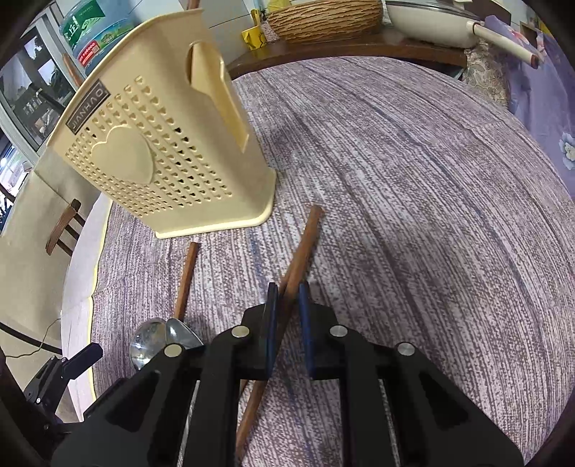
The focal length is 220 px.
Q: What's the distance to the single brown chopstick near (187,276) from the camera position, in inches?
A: 6.4in
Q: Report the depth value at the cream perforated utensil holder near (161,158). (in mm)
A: 112mm
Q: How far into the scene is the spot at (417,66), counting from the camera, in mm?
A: 250mm
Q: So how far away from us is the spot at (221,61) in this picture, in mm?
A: 106mm
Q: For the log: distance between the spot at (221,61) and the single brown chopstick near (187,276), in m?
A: 0.161m
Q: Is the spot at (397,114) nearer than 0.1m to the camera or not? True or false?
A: false
